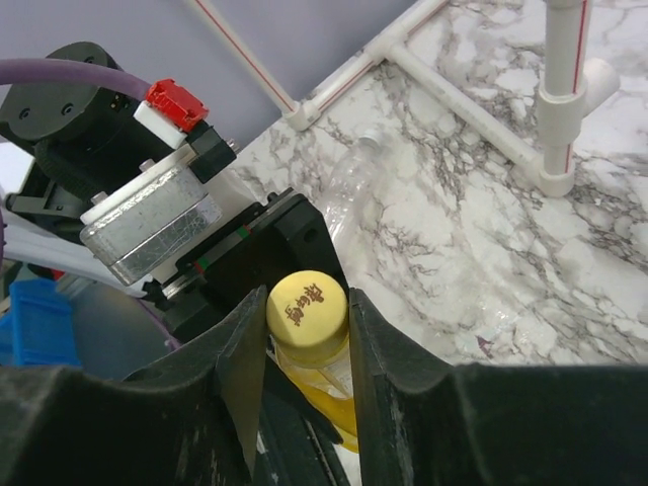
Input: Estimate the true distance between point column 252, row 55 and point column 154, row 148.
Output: approximately 406 mm
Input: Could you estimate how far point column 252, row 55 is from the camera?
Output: approximately 547 mm
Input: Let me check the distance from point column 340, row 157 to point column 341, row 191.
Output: approximately 55 mm
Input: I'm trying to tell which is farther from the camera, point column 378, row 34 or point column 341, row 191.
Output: point column 378, row 34
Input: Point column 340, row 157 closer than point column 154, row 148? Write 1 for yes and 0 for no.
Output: 0
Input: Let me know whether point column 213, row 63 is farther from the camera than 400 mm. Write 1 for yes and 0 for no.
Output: 1
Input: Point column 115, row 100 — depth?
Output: approximately 181 mm
